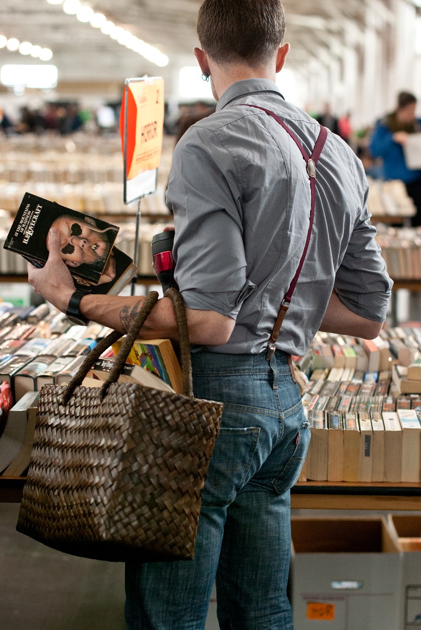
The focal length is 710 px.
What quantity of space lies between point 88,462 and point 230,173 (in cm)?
58

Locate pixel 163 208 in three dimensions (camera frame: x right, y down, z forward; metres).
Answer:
(-0.45, -1.01, 6.77)

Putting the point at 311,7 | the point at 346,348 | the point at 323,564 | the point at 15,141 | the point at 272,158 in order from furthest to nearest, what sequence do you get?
1. the point at 311,7
2. the point at 15,141
3. the point at 346,348
4. the point at 323,564
5. the point at 272,158

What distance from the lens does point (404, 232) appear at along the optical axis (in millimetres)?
4973

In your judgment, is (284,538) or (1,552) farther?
(1,552)

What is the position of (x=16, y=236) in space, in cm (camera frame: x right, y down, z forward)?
(-41, -17, 149)

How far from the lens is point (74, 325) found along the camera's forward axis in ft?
9.15

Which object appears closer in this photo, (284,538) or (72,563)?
(284,538)

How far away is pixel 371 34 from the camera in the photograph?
19.2 m

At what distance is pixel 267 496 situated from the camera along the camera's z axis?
58.4 inches

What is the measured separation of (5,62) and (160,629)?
130 ft

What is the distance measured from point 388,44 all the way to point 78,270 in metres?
17.4

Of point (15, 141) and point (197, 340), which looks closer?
point (197, 340)

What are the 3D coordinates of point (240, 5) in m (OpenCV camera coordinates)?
(0.06, -0.57, 1.30)

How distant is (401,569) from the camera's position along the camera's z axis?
2.23 metres

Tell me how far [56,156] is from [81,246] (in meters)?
10.7

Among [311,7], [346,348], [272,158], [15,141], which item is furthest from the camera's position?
[311,7]

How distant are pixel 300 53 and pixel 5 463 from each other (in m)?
33.6

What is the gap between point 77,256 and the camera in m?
1.49

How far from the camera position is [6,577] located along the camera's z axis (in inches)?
106

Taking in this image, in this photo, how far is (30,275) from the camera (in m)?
1.49

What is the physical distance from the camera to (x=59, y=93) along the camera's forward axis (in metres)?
34.7

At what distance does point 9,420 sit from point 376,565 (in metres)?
1.22
